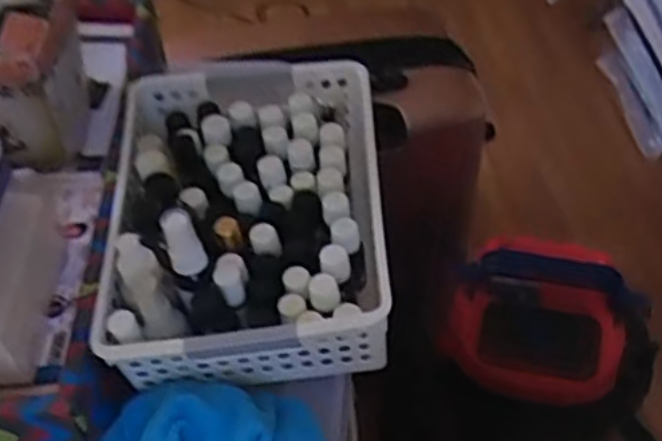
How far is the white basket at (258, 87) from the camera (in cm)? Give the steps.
Endpoints: (240, 61), (240, 384)
Real size ≈ 26.2 cm
Size in the image = 384 − 61 = 323 px
Focal length ≈ 770 px
Distance from the camera = focal length × real size / size in the image = 770 × 26.2 / 323 = 62.5 cm
